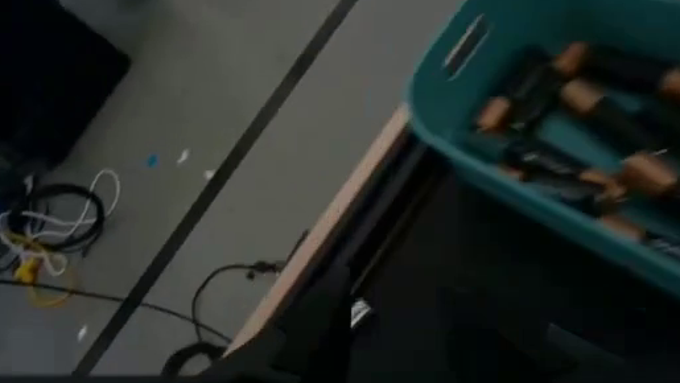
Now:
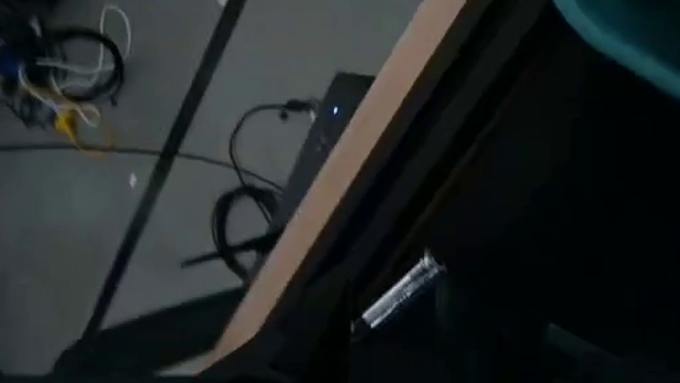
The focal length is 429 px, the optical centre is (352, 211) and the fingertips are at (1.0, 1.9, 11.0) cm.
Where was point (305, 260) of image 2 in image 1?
[292, 288]
